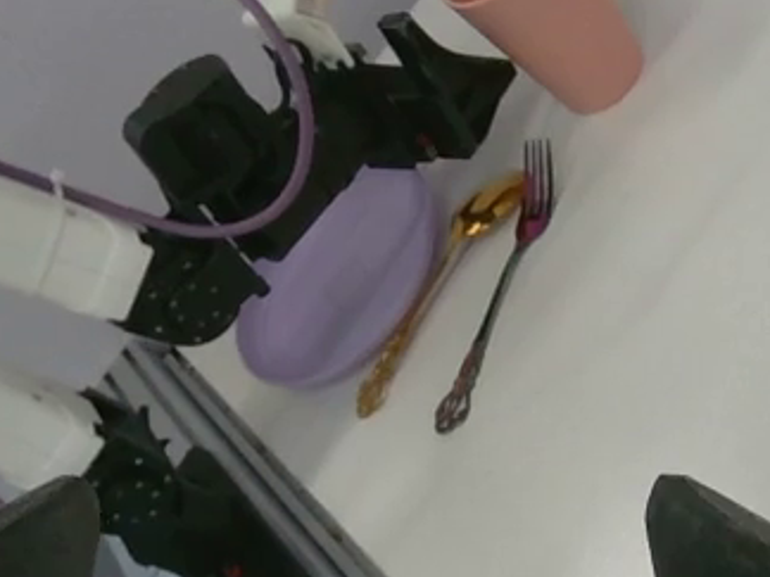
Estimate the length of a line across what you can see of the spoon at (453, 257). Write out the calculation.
Real size ≈ 18.6 cm
Edge pixels: (357, 397), (511, 174)
Size in pixels = √((511 - 357)² + (397 - 174)²) = 271 px
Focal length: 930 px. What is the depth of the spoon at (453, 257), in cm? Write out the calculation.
Depth = focal length × real size / size in pixels = 930 × 18.6 / 271 = 63.8 cm
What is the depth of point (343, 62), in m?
0.552
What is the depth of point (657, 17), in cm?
61.9
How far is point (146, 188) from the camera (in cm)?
85.0
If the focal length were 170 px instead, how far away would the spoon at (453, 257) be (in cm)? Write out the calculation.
Depth = focal length × real size / size in pixels = 170 × 18.6 / 271 = 11.7 cm
